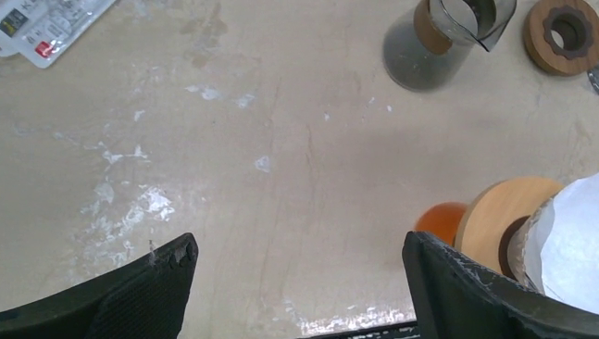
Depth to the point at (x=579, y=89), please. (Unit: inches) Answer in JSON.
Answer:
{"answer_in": 18}
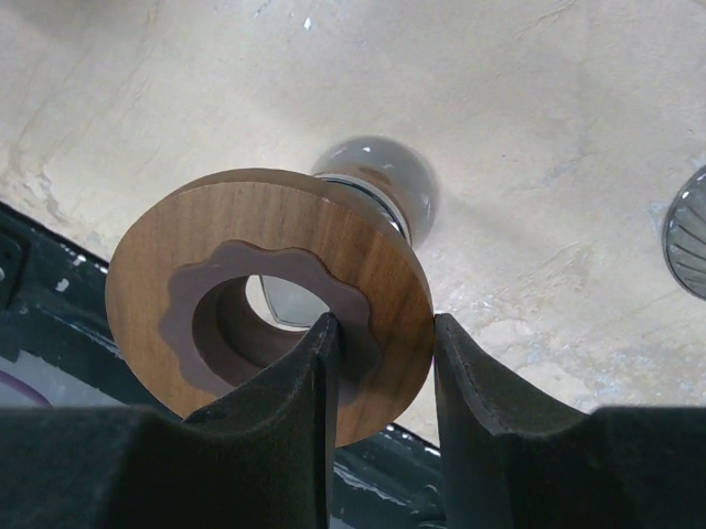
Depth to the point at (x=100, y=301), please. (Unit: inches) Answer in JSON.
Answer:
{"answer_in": 16}
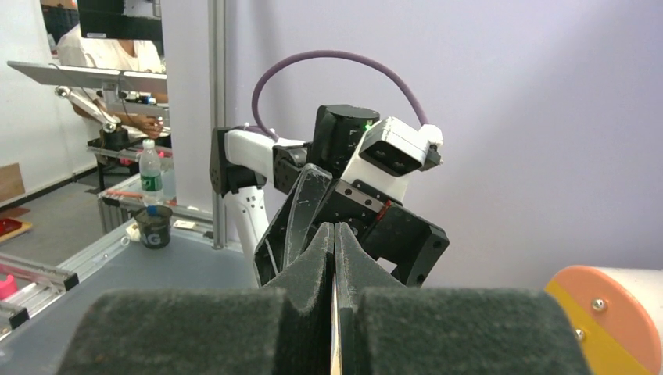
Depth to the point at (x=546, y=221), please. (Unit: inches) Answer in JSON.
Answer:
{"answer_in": 29}
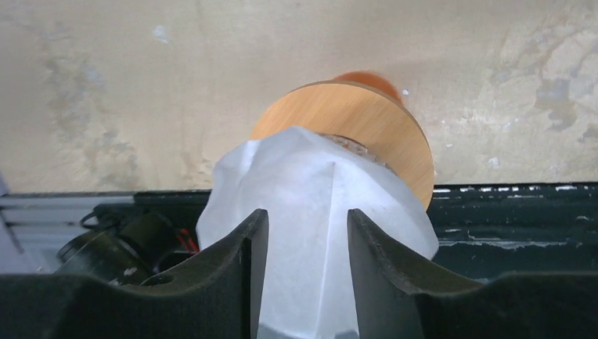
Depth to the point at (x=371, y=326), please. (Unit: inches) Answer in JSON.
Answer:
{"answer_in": 4}
